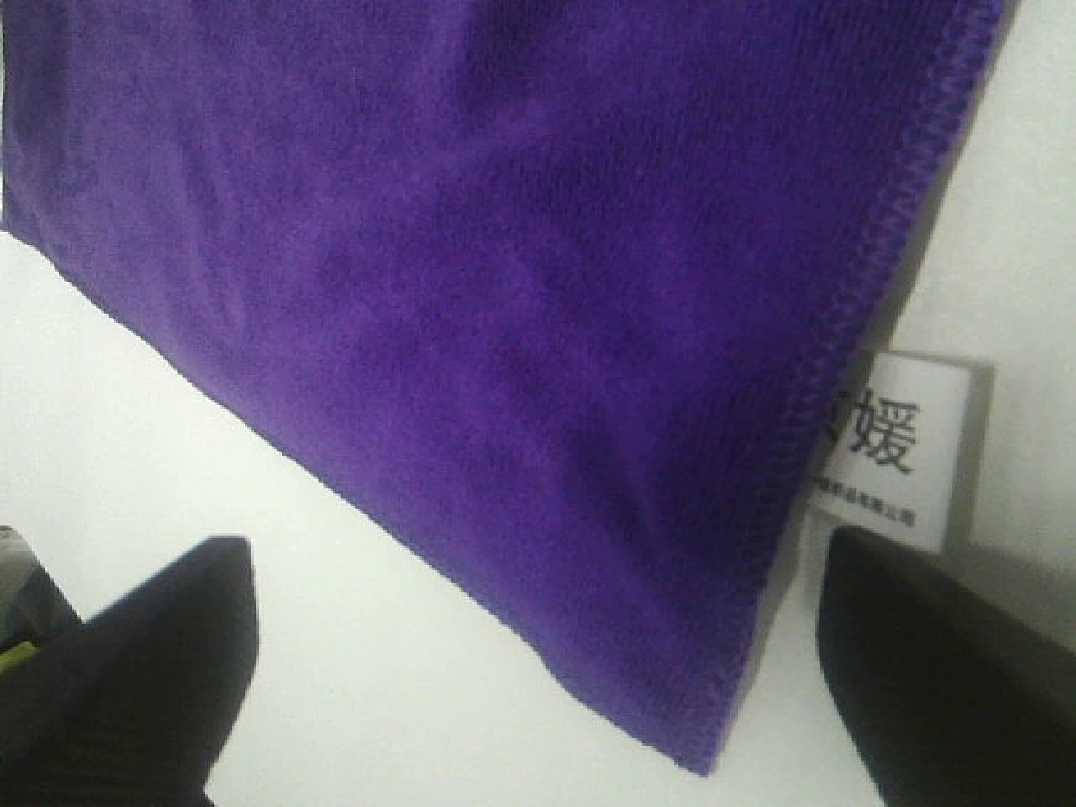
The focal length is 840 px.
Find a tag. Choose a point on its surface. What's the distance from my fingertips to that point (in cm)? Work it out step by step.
Where the fingertips would meet: pixel (539, 593), depth ≈ 12.0 cm
Tag: pixel (895, 429), depth ≈ 11.3 cm
Forward = object depth - fingertip depth = 11.3 - 12.0 = -0.7 cm
Right of the fingertips ≈ 4.8 cm
Down from the fingertips ≈ -2.4 cm
Total distance = sqrt(forward^2 + right^2 + down^2) = sqrt((-0.7)^2 + 4.8^2 + (-2.4)^2) = 5.4 cm
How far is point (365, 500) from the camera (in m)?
0.195
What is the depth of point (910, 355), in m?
0.113
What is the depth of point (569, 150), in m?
0.144
